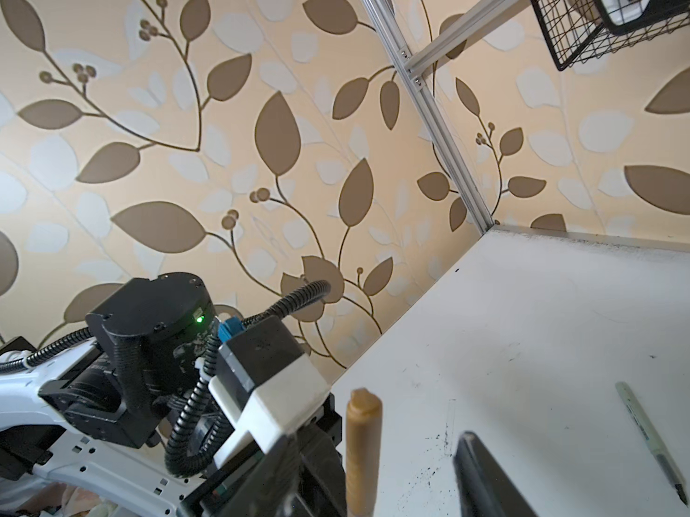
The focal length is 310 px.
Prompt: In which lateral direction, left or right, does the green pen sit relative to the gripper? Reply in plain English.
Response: I'm going with right.

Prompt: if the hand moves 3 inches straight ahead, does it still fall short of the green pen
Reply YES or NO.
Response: YES

